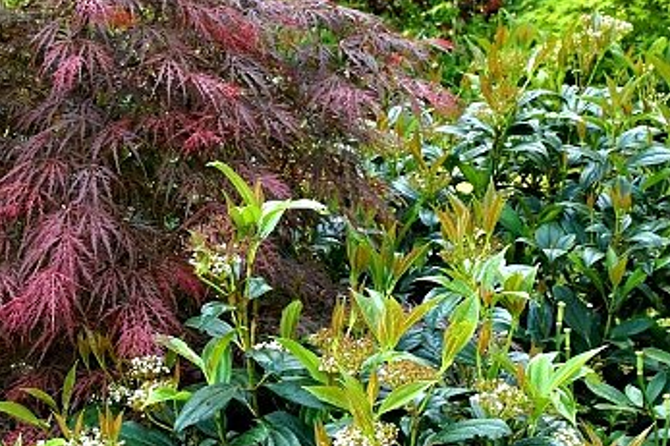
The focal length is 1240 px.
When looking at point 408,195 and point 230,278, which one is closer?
point 230,278

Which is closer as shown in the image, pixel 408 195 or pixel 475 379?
pixel 475 379

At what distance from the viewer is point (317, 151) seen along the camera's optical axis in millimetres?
2710

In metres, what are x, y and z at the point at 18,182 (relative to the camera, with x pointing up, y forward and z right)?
(0.08, 2.33, -0.61)

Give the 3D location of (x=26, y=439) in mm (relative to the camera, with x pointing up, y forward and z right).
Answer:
(-433, 2429, -616)

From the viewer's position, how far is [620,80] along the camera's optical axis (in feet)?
13.2

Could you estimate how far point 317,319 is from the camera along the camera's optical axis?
105 inches

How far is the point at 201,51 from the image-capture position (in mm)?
2531

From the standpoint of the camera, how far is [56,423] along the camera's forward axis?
2.46 m

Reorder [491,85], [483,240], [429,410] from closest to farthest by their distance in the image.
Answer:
[429,410] → [483,240] → [491,85]

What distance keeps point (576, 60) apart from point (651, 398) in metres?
1.47

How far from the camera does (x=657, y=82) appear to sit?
3743mm

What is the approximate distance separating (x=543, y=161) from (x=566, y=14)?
334 cm

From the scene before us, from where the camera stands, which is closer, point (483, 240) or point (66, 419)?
point (66, 419)

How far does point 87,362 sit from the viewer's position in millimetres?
2359

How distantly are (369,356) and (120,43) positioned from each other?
0.82m

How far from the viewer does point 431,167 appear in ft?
11.2

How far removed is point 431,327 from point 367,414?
0.62 m

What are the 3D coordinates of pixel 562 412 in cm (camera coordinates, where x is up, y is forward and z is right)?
(-34, 232, 41)

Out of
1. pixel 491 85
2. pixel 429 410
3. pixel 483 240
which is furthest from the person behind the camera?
pixel 491 85

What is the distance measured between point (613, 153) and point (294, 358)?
4.52 ft

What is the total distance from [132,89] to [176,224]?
0.30m

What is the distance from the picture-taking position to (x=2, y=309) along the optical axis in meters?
2.28
